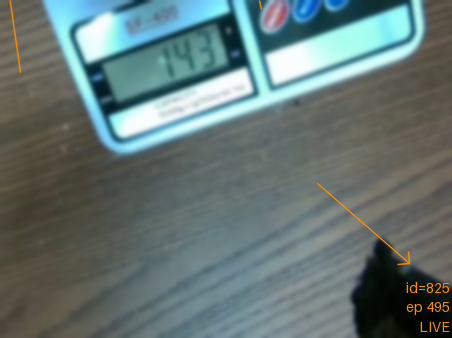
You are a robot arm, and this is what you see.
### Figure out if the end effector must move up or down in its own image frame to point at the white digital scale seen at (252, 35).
up

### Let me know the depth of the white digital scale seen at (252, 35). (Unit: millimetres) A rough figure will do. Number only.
180

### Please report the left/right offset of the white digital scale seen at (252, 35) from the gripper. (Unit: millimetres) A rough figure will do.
right by 36

